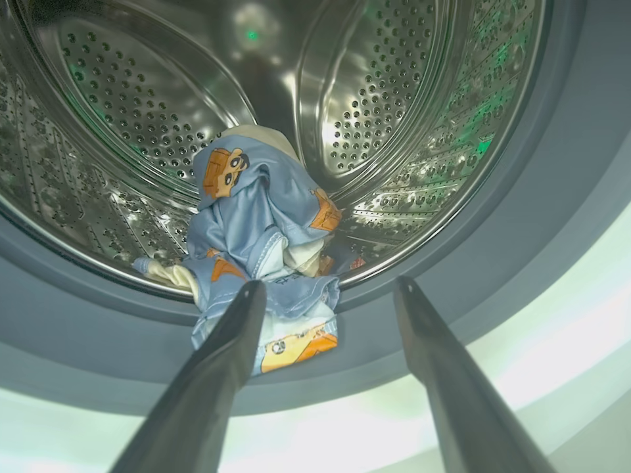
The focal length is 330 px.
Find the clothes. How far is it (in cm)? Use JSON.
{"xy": [259, 223], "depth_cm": 23.9}
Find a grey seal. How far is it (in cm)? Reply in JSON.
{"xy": [16, 316], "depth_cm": 14.9}
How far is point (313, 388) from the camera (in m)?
0.175
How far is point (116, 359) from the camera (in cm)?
16.7
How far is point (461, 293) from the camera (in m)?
0.182
